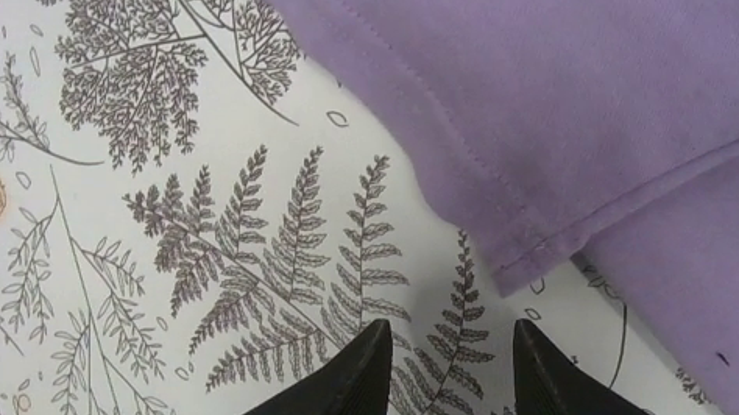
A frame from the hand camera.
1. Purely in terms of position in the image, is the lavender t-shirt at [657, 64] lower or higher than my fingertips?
Higher.
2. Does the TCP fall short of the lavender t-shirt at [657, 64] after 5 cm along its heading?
No.
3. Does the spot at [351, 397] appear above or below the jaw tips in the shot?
Below.
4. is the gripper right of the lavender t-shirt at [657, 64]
No.
